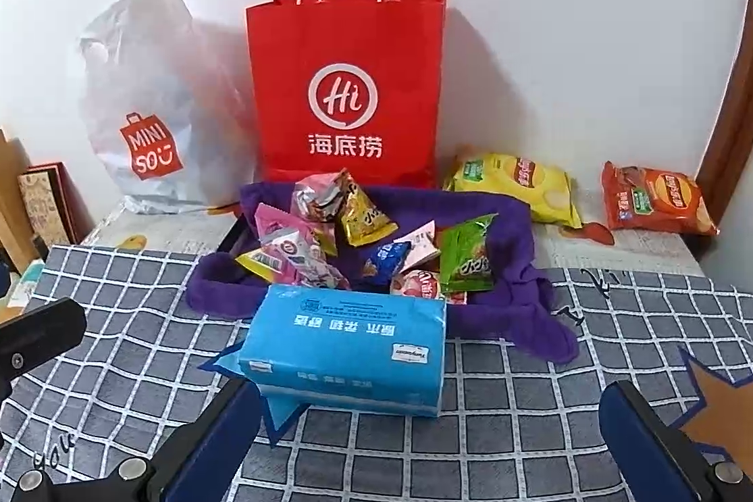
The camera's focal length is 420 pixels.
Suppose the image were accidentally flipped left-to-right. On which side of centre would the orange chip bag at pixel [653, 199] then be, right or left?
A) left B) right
A
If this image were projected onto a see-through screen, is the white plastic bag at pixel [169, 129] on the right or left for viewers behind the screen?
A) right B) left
A
